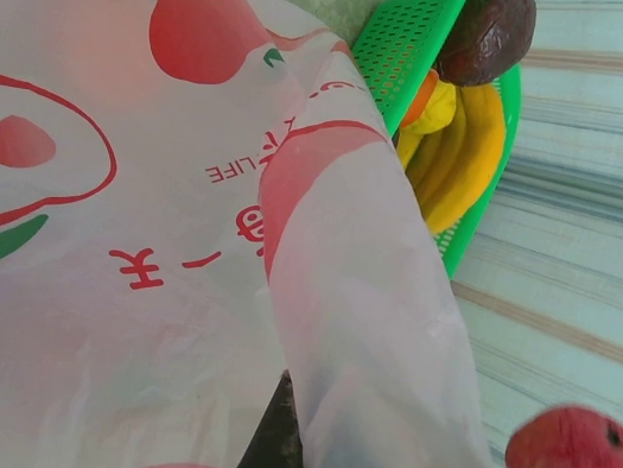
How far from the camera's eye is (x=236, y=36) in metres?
0.265

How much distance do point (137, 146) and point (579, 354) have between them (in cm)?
76.9

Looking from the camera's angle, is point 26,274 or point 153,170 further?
point 153,170

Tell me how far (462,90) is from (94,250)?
38.6cm

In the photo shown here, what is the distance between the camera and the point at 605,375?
0.727 meters

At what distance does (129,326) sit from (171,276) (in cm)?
3.2

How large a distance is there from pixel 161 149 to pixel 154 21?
6.9 cm

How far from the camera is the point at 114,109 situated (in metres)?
0.239

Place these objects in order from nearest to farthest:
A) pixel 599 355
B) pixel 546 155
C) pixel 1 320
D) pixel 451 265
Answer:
pixel 1 320, pixel 451 265, pixel 599 355, pixel 546 155

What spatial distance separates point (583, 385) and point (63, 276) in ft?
2.562

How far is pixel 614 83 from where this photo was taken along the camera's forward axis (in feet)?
2.053

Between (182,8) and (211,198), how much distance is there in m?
0.107

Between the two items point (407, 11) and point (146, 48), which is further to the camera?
point (407, 11)

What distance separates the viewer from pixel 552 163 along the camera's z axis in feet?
2.792

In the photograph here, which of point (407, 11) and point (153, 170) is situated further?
point (407, 11)

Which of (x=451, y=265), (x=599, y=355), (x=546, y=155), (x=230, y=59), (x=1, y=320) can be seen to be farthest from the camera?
(x=546, y=155)

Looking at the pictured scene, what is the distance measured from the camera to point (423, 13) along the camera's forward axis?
360 millimetres

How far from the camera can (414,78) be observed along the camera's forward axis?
12.40 inches

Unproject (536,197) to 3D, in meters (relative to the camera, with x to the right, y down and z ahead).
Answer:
(0.427, -0.069, 0.884)

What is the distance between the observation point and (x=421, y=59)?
31.8 centimetres

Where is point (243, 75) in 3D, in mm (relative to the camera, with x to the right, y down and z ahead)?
(-39, -92, 266)

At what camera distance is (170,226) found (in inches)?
9.78

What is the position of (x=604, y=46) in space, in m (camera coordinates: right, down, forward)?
(0.368, -0.235, 0.584)
